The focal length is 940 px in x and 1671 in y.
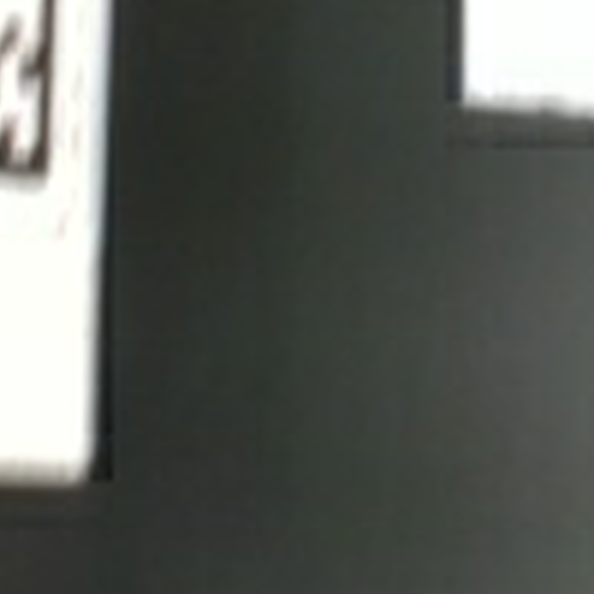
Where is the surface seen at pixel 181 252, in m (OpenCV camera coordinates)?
(-0.019, -0.004, 0.156)

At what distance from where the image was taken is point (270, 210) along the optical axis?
15.9 centimetres

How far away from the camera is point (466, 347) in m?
0.164

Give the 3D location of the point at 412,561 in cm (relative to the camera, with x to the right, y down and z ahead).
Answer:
(2.0, 2.5, 16.0)

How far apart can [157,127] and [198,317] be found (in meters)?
0.019

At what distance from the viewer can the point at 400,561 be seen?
16.0 centimetres

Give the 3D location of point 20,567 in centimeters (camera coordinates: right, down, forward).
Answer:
(-4.4, 2.4, 14.9)

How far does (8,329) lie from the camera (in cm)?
12.0

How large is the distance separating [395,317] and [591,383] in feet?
0.118

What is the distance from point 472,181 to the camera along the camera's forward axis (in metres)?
0.166

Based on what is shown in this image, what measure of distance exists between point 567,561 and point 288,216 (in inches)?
2.32

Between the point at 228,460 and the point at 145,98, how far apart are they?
3.7 centimetres

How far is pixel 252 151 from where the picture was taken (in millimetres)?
159

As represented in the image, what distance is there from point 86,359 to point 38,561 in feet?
0.120

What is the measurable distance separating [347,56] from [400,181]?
15 mm

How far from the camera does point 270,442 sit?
0.516 feet

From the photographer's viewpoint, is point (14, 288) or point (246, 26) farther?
point (246, 26)

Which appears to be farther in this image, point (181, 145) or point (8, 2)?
point (181, 145)

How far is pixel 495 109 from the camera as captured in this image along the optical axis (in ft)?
0.549

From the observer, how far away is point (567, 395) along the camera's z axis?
167mm
